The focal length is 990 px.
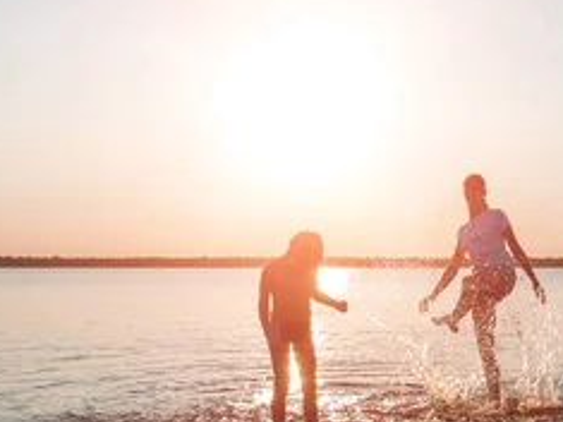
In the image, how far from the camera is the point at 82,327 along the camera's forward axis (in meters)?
37.9

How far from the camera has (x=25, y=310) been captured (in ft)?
168

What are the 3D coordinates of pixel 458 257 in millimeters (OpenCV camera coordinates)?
(2618, 691, 14531)

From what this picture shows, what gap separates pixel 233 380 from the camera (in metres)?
19.3

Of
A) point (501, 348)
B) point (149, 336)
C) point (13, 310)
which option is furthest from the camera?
point (13, 310)

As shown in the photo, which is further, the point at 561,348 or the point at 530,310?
the point at 530,310

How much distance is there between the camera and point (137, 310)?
170 feet

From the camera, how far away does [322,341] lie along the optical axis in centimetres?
2987

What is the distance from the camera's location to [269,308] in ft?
37.8

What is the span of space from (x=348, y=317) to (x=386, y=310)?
765 centimetres

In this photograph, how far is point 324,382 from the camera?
18.6 m

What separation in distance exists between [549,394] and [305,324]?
6045mm

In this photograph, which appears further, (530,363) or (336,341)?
(336,341)

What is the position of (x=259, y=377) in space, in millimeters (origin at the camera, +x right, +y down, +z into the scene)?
(-411, 3281, 19804)

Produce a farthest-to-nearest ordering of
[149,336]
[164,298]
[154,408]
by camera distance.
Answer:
[164,298], [149,336], [154,408]

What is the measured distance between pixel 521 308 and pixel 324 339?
1231 inches

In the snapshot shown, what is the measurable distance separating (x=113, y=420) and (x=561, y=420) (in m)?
6.32

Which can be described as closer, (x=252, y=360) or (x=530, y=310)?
(x=252, y=360)

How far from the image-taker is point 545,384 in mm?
17180

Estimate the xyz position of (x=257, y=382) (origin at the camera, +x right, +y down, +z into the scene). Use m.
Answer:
(-0.44, 3.23, 18.97)

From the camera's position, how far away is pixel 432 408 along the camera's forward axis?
48.7ft

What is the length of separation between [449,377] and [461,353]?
6.80 metres

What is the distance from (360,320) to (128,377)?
23595 millimetres
